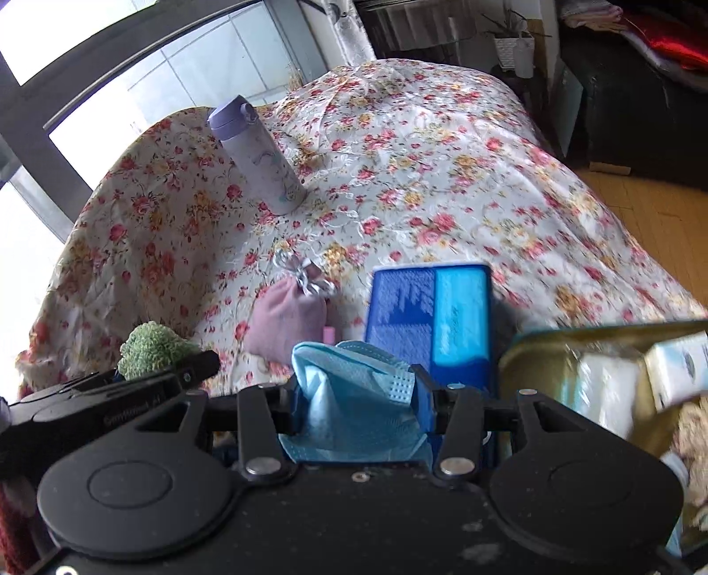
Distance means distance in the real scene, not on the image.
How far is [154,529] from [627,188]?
1.193m

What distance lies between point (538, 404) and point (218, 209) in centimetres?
50.3

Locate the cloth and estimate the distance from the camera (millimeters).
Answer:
[442, 176], 412 millimeters

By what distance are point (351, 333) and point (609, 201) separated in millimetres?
921

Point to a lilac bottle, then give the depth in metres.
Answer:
(256, 155), 0.401 metres

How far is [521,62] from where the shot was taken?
30.23 inches

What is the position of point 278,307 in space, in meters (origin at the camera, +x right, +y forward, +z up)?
(-0.077, 0.301, -0.014)

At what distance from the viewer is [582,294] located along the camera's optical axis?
0.273 m

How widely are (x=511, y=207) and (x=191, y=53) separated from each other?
1.537 metres

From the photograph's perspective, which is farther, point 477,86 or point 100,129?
point 100,129

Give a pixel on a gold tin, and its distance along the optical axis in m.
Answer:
(535, 362), 0.249 m

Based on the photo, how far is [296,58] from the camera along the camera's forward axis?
114.7 cm

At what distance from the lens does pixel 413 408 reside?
11.3 cm

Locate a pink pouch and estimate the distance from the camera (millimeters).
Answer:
(288,312), 297 millimeters

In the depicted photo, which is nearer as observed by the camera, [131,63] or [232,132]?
[232,132]

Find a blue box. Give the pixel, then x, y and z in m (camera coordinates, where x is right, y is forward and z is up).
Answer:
[429,309], at (0.050, 0.241, -0.013)

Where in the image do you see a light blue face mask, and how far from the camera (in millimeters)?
(349, 398), 113 millimeters

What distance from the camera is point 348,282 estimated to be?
36.2 centimetres

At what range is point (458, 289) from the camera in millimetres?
242

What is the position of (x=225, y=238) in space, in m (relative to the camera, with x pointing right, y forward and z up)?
(-0.209, 0.469, 0.081)

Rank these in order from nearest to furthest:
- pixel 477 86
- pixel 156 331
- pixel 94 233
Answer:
1. pixel 156 331
2. pixel 94 233
3. pixel 477 86

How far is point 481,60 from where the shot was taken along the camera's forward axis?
875 millimetres

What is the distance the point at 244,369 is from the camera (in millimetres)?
344
